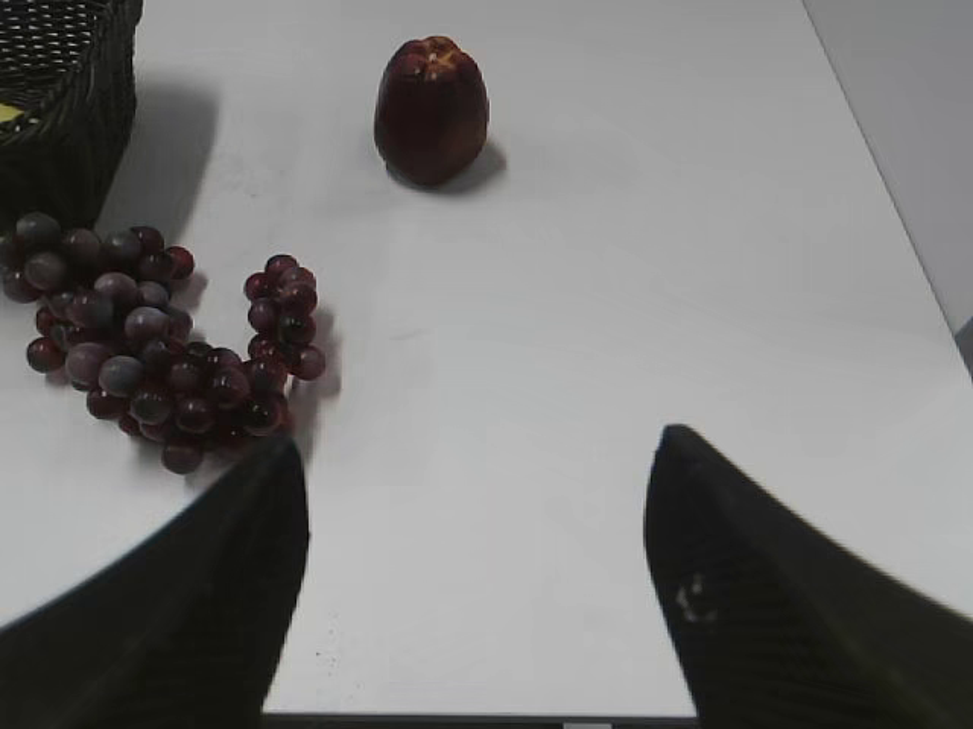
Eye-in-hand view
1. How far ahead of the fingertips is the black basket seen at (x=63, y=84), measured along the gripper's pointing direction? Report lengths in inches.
12.0 inches.
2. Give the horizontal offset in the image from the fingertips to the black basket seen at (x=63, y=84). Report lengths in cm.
Left by 20.6 centimeters.
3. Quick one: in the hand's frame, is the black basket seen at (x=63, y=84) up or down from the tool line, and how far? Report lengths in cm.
Up by 3.2 centimeters.
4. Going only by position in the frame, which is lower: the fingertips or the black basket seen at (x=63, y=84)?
The fingertips.
